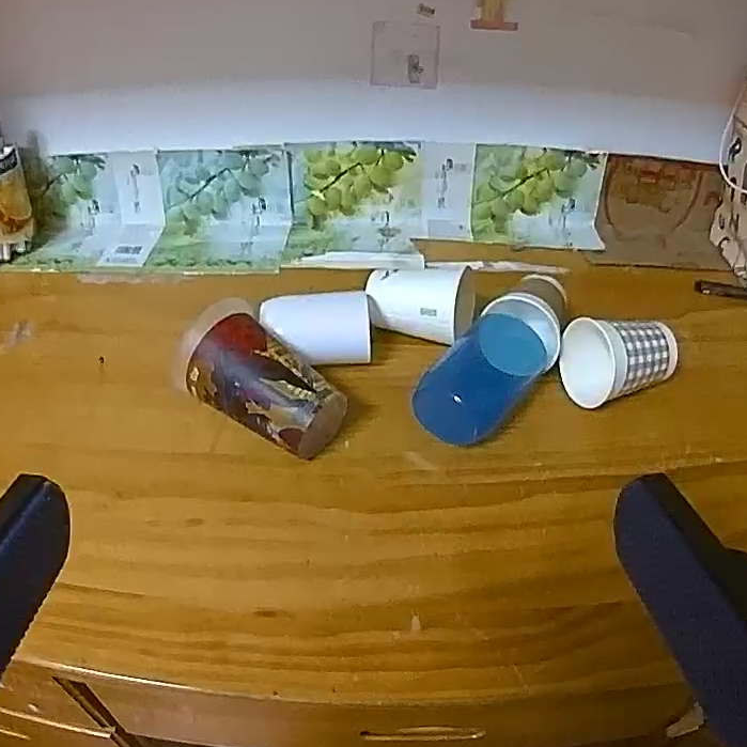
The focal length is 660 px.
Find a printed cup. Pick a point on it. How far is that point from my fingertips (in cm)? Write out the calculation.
Where the fingertips would meet: at (334, 462), depth ~ 13.1 cm
Printed cup: at (235, 367), depth ~ 45.8 cm
Forward = object depth - fingertip depth = 45.8 - 13.1 = 32.7 cm
Right of the fingertips ~ -7.0 cm
Down from the fingertips ~ 1.9 cm
Distance = sqrt(forward**2 + right**2 + down**2) = sqrt(32.7**2 + (-7.0)**2 + 1.9**2) = 33.5 cm
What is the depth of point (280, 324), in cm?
53.2
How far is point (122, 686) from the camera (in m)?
0.325
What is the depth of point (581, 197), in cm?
73.1
